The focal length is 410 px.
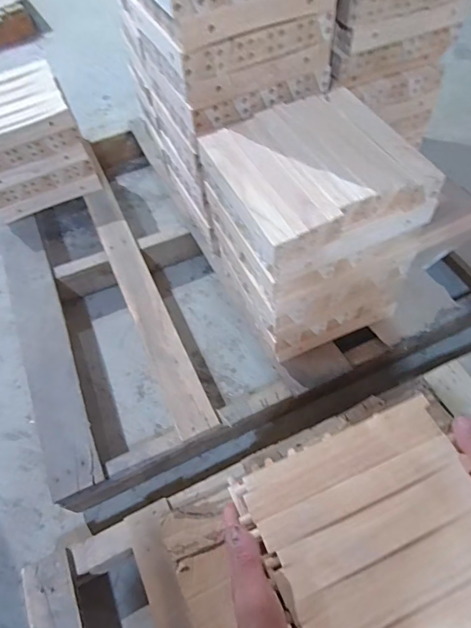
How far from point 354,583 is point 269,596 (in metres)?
0.100

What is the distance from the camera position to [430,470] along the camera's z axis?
456 millimetres

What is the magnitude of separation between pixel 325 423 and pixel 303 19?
653mm

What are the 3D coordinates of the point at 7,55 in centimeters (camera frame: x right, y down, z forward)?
(-97.5, -110.1, 184.2)

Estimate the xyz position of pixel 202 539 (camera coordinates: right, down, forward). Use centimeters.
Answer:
(-5.1, 34.6, 60.0)

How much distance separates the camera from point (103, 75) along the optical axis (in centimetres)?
181.7

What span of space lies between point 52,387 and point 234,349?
0.381 metres

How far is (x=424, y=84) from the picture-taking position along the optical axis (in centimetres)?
88.6

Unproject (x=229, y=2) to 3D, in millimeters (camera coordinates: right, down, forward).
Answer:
(-8, -432, 604)

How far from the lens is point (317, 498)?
1.473ft

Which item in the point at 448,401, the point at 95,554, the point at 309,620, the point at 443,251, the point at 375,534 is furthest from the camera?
the point at 443,251

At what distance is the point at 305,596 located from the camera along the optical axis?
0.396m

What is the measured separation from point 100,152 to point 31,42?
1013mm

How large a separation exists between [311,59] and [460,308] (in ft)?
1.765

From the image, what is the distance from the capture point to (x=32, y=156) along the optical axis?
3.126ft

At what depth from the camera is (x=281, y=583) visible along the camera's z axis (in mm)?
406

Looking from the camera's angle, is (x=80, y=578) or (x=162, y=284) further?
(x=162, y=284)

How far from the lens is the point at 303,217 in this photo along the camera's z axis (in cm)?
53.0

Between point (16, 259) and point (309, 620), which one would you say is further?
point (16, 259)

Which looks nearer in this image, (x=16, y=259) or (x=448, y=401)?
(x=448, y=401)

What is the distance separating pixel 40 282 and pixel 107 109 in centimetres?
95.9

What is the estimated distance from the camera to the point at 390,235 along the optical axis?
607mm

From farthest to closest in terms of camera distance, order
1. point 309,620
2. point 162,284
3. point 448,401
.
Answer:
1. point 162,284
2. point 448,401
3. point 309,620
